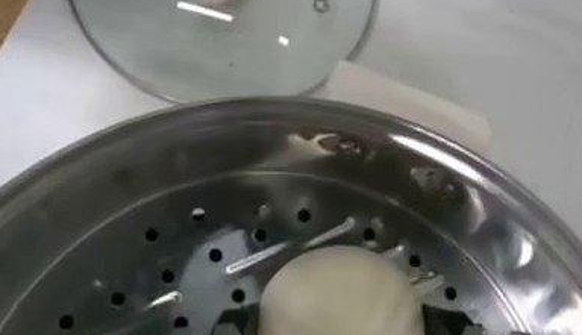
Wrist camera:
Camera distance of the steamer at (87, 273)? No need to be exact. About 0.23 meters.
what depth is the baozi at
No need to be exact. About 0.22 meters.
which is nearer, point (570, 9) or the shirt No shirt in view, so I can't say.
